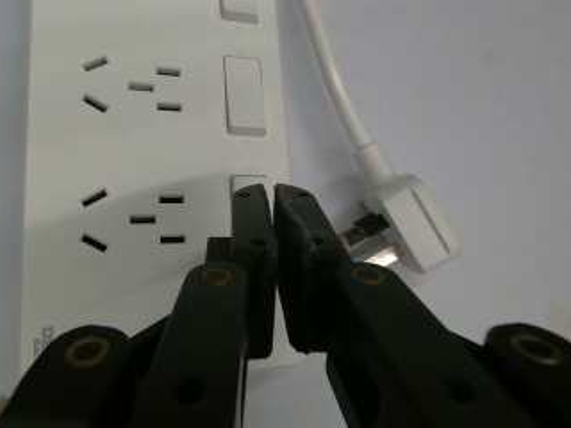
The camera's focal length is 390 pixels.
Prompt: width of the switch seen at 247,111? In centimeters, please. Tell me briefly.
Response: 1.3 cm, roughly.

